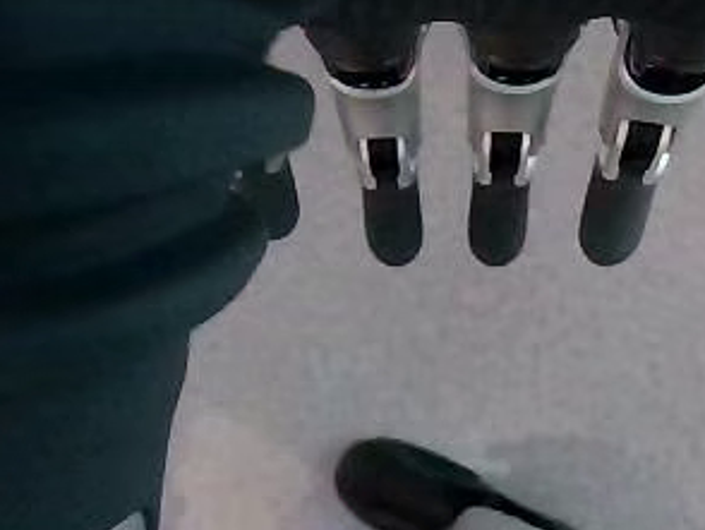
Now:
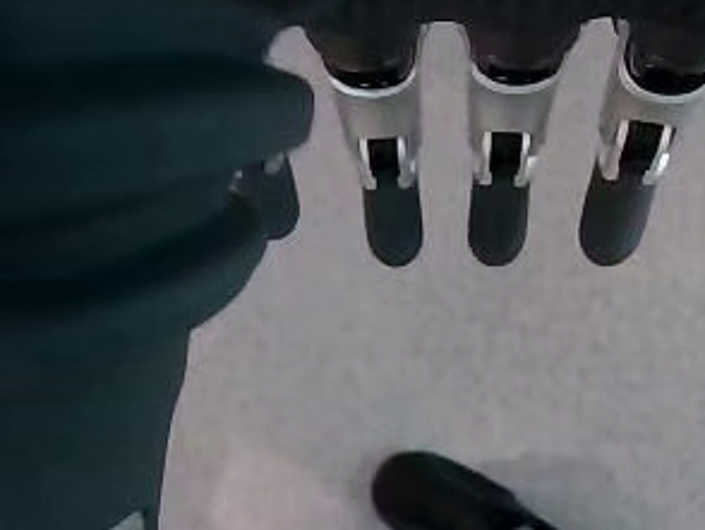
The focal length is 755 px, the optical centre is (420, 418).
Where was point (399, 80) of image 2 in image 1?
on the gripper
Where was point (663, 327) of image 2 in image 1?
[610, 292]
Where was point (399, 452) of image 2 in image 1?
[360, 440]
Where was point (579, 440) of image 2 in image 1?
[537, 412]
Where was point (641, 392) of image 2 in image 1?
[594, 359]
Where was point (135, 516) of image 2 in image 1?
on the gripper
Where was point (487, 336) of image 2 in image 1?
[438, 317]
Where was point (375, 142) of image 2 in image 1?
on the gripper
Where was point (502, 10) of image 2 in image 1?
on the gripper
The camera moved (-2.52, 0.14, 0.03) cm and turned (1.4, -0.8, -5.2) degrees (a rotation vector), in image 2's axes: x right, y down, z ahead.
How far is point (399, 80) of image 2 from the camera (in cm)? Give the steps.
Same point in image 1: it moves with the camera, so can't triangulate
Estimated depth ≈ 14.0 cm
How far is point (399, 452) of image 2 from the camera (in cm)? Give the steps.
Same point in image 1: (360, 440)
Lens distortion: small
Without the rotation = (360, 440) rotated by (-1.4, 0.8, 5.2) degrees = (368, 453)
Parallax in x = 368 - 399 = -31 px
Pixels from centre = 368 - 420 = -52 px
Depth = (focal length × move right - pixels from centre × move ahead) / parallax = (755 × (-2.52) - (-52) × 0.03) / (-31) = (-1902.6 - (-1.56)) / (-31) = -1901.04 / (-31) = 61.3 cm
